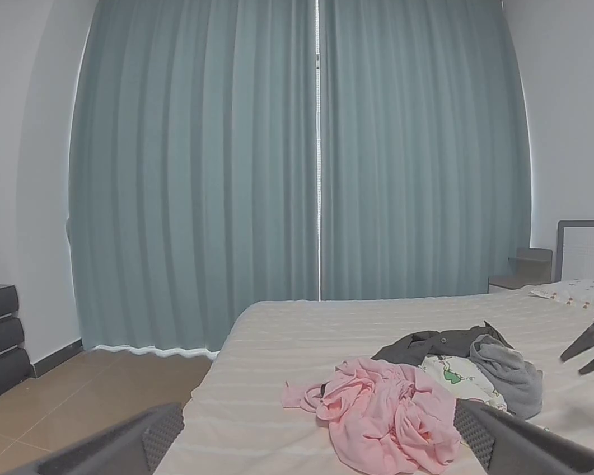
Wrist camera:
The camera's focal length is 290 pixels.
Given pixel (314,89) and pixel (482,302), the farther one from the lens is pixel (314,89).
Pixel (321,139) and pixel (314,89) are 33 cm apart.
Between pixel (426,51) and pixel (140,374), the one more in the foreground is pixel (140,374).
The estimated depth of pixel (232,196) from the camera is 172 cm.
The distance from pixel (140,374) to pixel (482,302) is 194 cm.
Pixel (356,54) and pixel (426,51) are 53 cm apart.
Pixel (356,54) appears at a camera distance of 173 cm.
